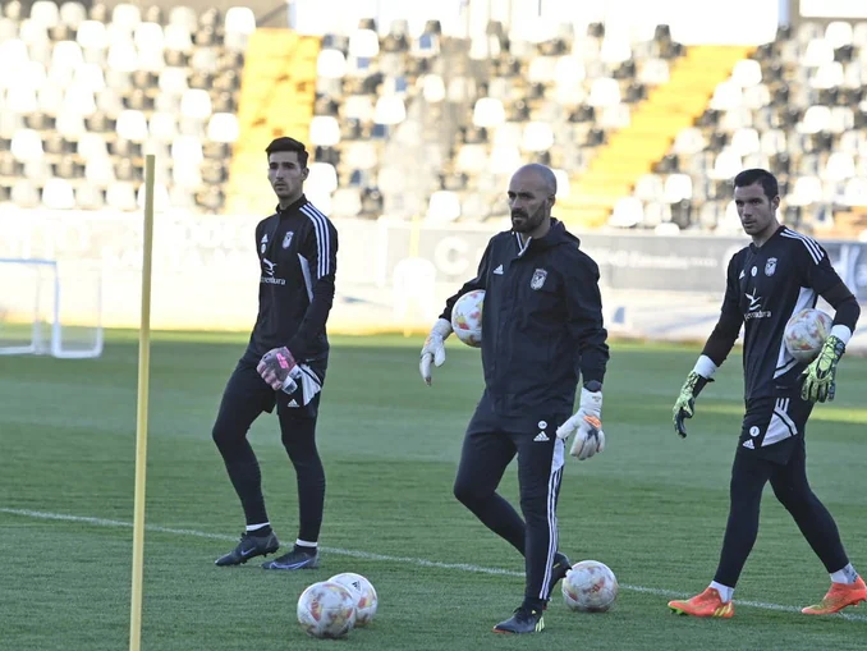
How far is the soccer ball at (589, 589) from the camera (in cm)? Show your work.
Endpoints: (561, 586), (618, 586)
True size ≈ 24.7 cm
Size in pixels = 618 - 561 = 57 px
Focal length ≈ 3790 px
Distance = focal length × true size / size in pixels = 3790 × 24.7 / 57 = 1642.3 cm
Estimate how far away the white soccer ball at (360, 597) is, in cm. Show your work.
Endpoints: (339, 573), (369, 622)
True size ≈ 23.2 cm
Size in pixels = √((369 - 339)² + (622 - 573)²) = 57 px
Distance = focal length × true size / size in pixels = 3790 × 23.2 / 57 = 1542.6 cm
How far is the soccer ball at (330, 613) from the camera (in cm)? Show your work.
Endpoints: (296, 610), (356, 610)
True size ≈ 23.5 cm
Size in pixels = 356 - 296 = 60 px
Distance = focal length × true size / size in pixels = 3790 × 23.5 / 60 = 1484.4 cm
